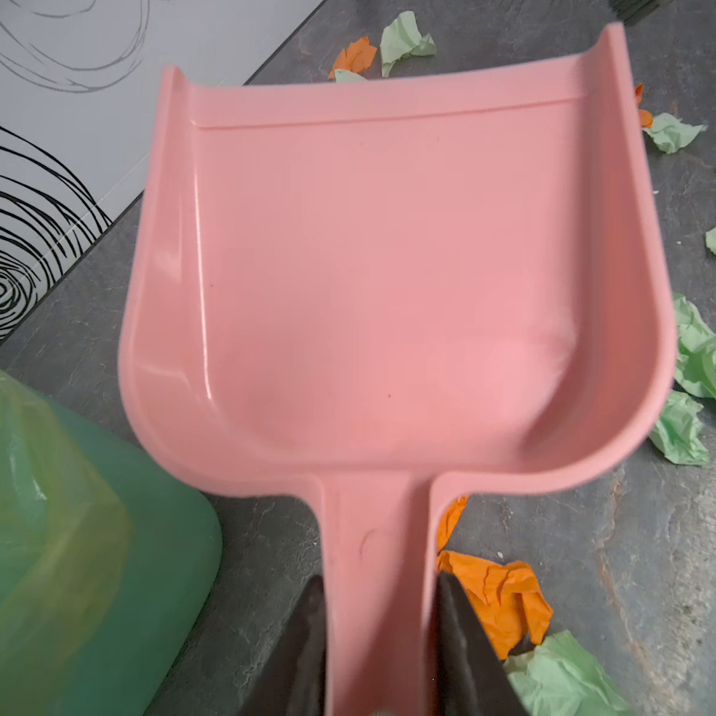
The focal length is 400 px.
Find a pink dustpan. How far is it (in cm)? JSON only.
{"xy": [398, 332], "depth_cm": 12.5}
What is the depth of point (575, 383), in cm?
11.7
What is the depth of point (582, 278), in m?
0.120
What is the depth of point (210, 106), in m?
0.138
